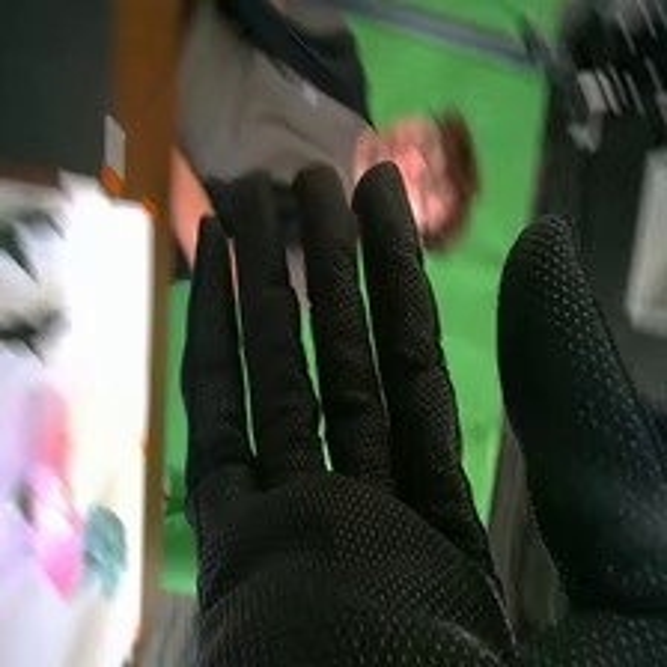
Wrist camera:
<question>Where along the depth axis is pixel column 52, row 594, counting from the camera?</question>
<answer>Roughly 26.2cm from the viewpoint.</answer>
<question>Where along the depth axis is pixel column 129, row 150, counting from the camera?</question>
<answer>Roughly 32.0cm from the viewpoint.</answer>
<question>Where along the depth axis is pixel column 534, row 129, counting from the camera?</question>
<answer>Roughly 137.0cm from the viewpoint.</answer>
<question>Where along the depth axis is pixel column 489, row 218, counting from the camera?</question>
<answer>Roughly 138.9cm from the viewpoint.</answer>
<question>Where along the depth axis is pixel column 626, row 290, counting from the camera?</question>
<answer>Roughly 199.5cm from the viewpoint.</answer>
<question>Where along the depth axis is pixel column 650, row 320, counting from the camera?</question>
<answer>Roughly 171.5cm from the viewpoint.</answer>
